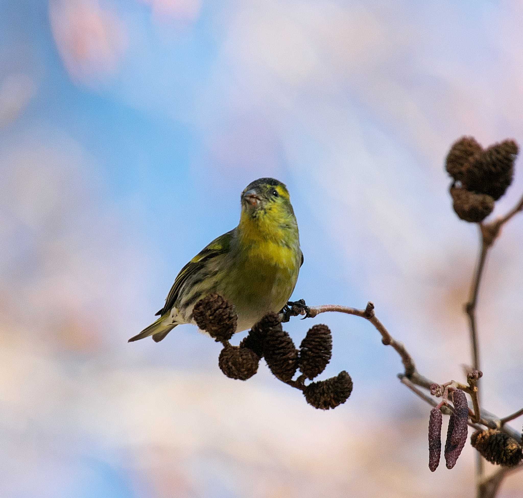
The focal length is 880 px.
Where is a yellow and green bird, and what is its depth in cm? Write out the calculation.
Pixel: (240, 263)
Opposite edges: (129, 341), (292, 212)
Apparent size = sqrt((292 - 129)^2 + (341 - 212)^2) = 208 px
True size ≈ 10.5 cm
Depth = focal length * true size / apparent size = 880 * 10.5 / 208 = 44.4 cm
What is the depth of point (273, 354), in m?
0.326
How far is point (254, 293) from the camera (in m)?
0.429
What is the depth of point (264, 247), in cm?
43.8
